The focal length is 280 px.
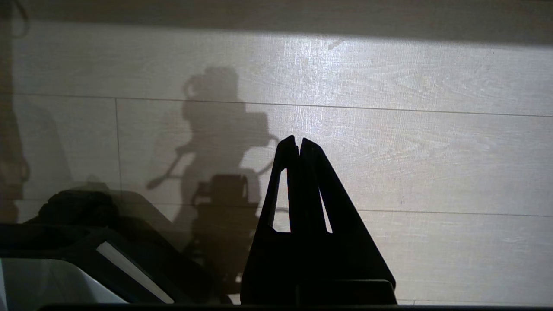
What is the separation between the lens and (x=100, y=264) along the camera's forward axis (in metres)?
0.30

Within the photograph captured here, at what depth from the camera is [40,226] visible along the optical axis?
1.126 ft

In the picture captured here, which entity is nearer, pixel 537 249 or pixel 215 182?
pixel 215 182

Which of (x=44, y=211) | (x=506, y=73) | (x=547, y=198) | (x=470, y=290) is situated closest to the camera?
(x=44, y=211)

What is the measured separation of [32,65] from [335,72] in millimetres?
528

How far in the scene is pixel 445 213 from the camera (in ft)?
1.77

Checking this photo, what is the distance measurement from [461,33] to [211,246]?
0.60 metres

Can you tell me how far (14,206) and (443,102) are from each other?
0.83 meters

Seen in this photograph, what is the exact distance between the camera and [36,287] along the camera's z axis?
0.29m

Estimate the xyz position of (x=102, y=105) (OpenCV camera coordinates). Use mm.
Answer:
(-311, -92, 495)

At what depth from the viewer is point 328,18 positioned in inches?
18.49

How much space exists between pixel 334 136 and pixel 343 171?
0.07m

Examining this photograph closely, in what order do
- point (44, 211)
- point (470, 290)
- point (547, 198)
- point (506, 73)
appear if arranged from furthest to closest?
point (470, 290)
point (547, 198)
point (506, 73)
point (44, 211)

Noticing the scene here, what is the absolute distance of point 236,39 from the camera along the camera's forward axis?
476mm

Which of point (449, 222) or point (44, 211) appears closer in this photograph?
point (44, 211)

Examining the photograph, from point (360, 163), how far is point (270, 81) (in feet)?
0.73

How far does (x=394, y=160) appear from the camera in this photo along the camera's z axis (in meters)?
0.52

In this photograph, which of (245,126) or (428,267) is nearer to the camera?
(245,126)

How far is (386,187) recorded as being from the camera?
527 millimetres

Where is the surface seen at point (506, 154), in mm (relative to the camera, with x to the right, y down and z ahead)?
(437, -4, 519)

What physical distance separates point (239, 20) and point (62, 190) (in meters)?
0.46

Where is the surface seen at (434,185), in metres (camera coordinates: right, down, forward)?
(0.303, 0.056, 0.528)

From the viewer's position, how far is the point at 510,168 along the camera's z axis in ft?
1.72
